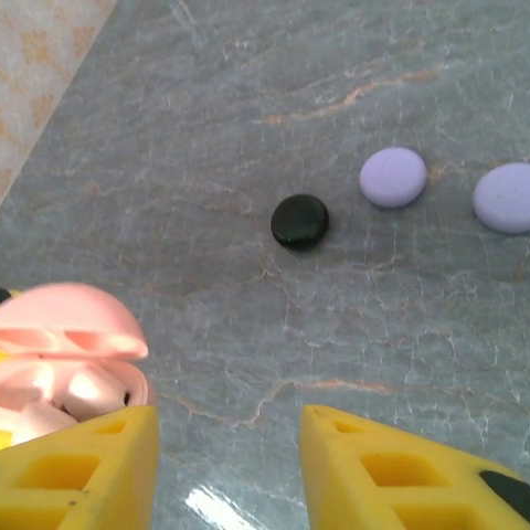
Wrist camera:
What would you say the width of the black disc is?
Roughly 4.9 cm.

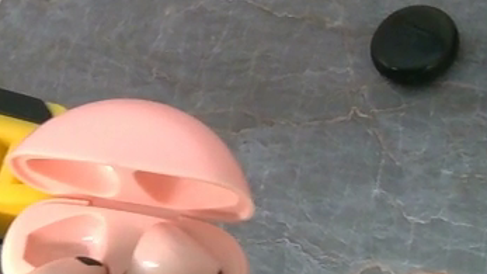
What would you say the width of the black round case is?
Roughly 4.8 cm.

